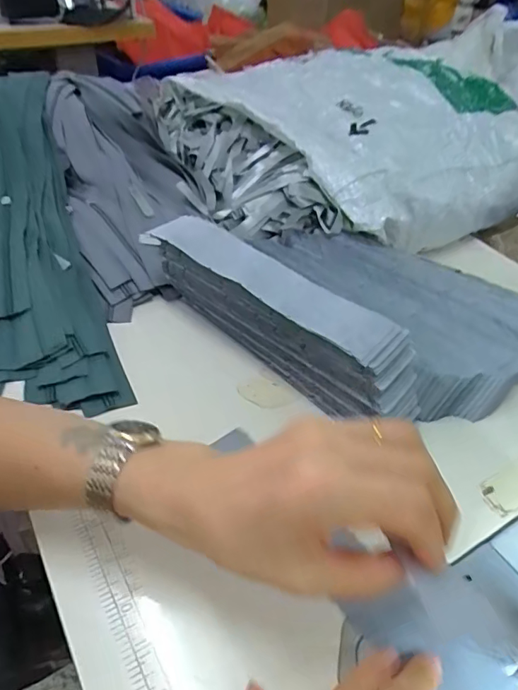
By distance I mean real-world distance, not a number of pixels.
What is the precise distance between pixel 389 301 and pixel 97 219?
0.30 metres

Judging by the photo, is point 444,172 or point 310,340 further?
point 444,172

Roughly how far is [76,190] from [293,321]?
342 millimetres

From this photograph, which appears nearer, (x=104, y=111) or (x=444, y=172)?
(x=444, y=172)

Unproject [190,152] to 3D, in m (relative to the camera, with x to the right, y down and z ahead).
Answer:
(-0.085, -0.237, 0.607)

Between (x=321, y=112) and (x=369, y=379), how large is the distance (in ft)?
1.32

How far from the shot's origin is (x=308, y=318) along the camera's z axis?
33.5cm

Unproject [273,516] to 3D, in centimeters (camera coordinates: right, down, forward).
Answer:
(0.6, 7.1, 19.2)

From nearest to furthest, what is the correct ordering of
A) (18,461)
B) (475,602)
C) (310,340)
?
(18,461) < (475,602) < (310,340)

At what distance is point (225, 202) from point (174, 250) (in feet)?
0.50

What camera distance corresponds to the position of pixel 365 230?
1.509 ft

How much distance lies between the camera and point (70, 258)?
444 mm

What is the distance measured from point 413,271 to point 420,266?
14 mm

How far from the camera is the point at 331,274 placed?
42.4 cm

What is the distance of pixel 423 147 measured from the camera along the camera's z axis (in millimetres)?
531

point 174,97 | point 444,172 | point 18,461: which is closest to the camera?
point 18,461

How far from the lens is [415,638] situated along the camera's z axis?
0.813 feet

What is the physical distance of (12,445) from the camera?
0.24m

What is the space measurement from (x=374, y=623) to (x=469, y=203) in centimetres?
43.3

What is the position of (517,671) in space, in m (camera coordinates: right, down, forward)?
(0.135, 0.171, 0.240)

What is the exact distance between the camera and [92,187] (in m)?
0.53

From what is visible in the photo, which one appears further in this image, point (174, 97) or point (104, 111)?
point (174, 97)

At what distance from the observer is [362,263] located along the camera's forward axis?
0.44 m
